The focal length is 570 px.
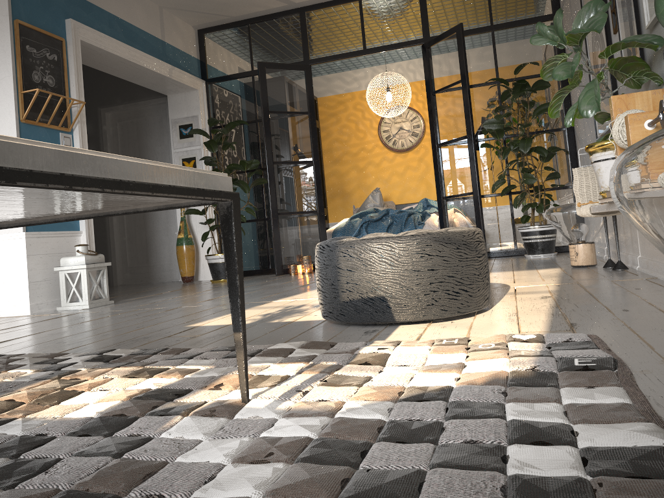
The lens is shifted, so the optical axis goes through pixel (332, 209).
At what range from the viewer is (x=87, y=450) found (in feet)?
3.27

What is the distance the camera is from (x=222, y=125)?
6.23m

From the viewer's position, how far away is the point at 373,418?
3.42 feet

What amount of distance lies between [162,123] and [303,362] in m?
6.30

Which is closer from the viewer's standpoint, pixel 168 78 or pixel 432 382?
pixel 432 382

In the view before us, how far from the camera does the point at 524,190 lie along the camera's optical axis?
533 centimetres

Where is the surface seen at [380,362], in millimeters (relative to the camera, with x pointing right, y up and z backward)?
(125, -397, -1489)

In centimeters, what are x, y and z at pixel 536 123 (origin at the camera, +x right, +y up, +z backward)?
(206, 87, -577)

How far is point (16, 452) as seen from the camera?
104 centimetres

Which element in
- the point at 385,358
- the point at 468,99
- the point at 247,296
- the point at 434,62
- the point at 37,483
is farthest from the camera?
the point at 434,62

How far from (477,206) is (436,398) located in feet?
15.0

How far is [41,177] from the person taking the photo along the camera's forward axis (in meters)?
0.71

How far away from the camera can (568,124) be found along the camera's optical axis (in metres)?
2.63

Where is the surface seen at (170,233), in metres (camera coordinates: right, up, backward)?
(-2.03, -0.30, -7.23)

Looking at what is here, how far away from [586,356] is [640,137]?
110 centimetres

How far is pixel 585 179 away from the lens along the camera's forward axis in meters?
3.40

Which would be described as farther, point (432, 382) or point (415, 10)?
point (415, 10)

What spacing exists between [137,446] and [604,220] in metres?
3.38

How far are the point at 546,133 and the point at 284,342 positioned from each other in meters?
4.55

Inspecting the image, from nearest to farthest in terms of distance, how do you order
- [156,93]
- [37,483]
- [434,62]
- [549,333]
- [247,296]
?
1. [37,483]
2. [549,333]
3. [247,296]
4. [434,62]
5. [156,93]

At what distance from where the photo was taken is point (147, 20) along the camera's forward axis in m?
5.91

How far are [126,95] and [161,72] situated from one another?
154cm
